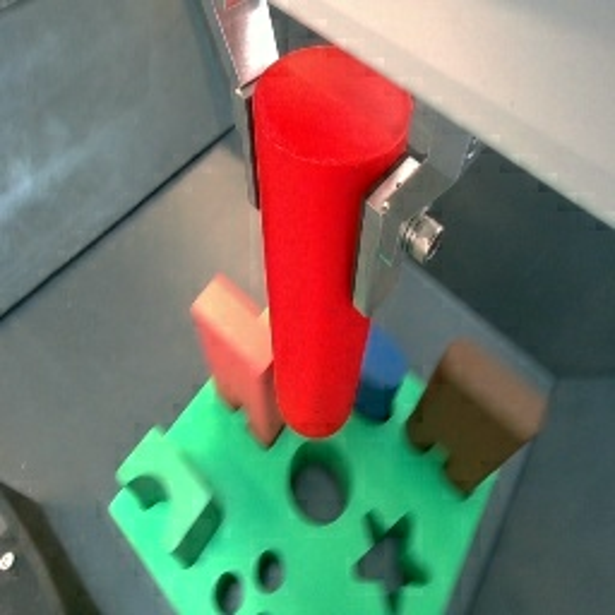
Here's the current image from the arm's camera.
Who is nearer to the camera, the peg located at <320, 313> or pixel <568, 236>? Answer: the peg located at <320, 313>
